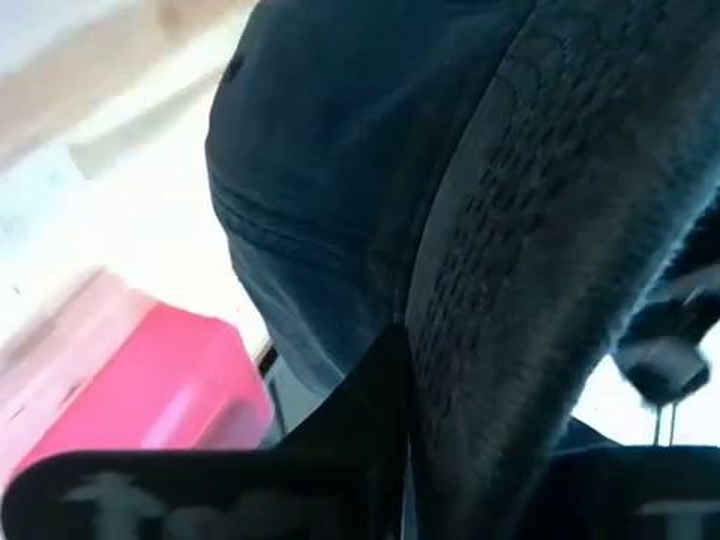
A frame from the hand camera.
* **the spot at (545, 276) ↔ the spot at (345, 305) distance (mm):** 63
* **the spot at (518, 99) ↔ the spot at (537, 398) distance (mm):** 50
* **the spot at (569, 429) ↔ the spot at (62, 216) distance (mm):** 322
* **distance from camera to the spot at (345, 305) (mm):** 123
